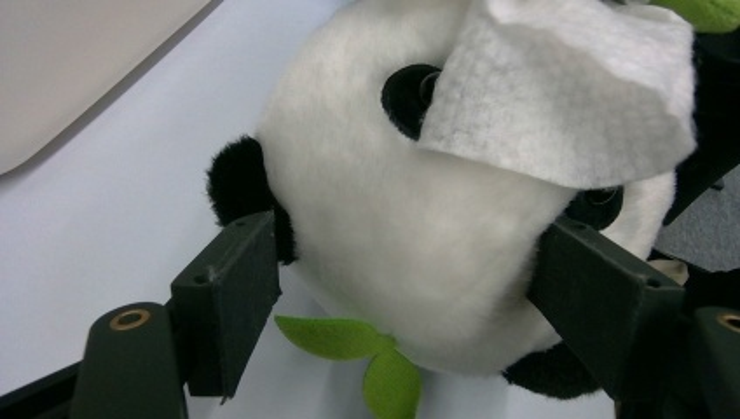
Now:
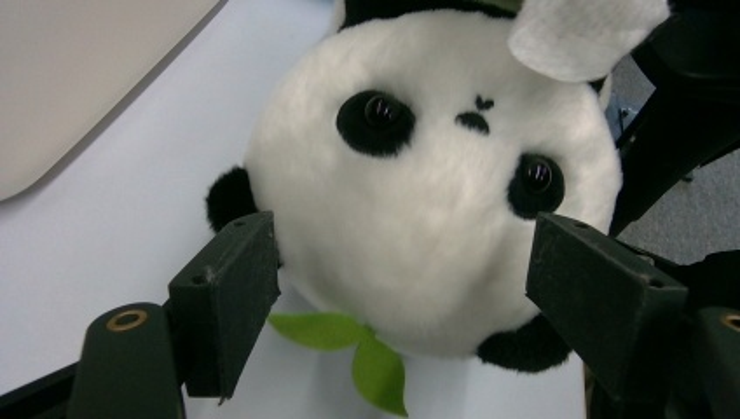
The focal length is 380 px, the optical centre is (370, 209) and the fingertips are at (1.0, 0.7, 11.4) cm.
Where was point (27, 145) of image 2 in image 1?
[24, 115]
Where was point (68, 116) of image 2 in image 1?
[70, 88]
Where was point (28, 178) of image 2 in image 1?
[27, 151]
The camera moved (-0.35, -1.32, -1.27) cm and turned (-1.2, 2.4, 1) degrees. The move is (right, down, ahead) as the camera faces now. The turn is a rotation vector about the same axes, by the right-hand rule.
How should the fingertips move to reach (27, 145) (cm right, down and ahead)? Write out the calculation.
Same point in image 1: (24, 115)
Lens distortion: small
Corrected for the turn = (24, 115) rotated by (1.2, -2.4, -1) degrees = (-10, 109)
Parallax in x = -10 - 27 = -37 px
Pixels from centre = -10 - 370 = -380 px
Depth = (focal length × move right - pixels from centre × move ahead) / parallax = (380 × (-0.35) - (-380) × (-1.27)) / (-37) = (-133 - 482.6) / (-37) = -615.6 / (-37) = 16.6 cm
Right of the camera = (x - centre x) × depth / focal length = (27 - 370) × 16.6 / 380 = -15.0 cm
Down from the camera = (y - centre y) × depth / focal length = (145 - 209) × 16.6 / 380 = -2.8 cm
Offset = (right, down, depth) - fingertips = (-15.0, -2.8, 16.6) - (1.0, 0.7, 11.4) = (-16.0, -3.5, 5.2) cm
Is that point where the fingertips would close? no
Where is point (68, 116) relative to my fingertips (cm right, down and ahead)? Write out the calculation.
Same point in image 1: (70, 88)
Lens distortion: small
Corrected for the turn = (70, 88) rotated by (1.2, -2.4, -1) degrees = (39, 80)
Parallax in y = 80 - 116 = -36 px
Pixels from centre = 80 - 209 = -129 px
Depth = (focal length × move down - pixels from centre × move ahead) / parallax = (380 × (-1.32) - (-129) × (-1.27)) / (-36) = (-501.6 - 163.83) / (-36) = -665.43 / (-36) = 18.5 cm
Right of the camera = (x - centre x) × depth / focal length = (68 - 370) × 18.5 / 380 = -14.7 cm
Down from the camera = (y - centre y) × depth / focal length = (116 - 209) × 18.5 / 380 = -4.5 cm
Offset = (right, down, depth) - fingertips = (-14.7, -4.5, 18.5) - (1.0, 0.7, 11.4) = (-15.7, -5.2, 7.1) cm
Is that point where the fingertips would close? no
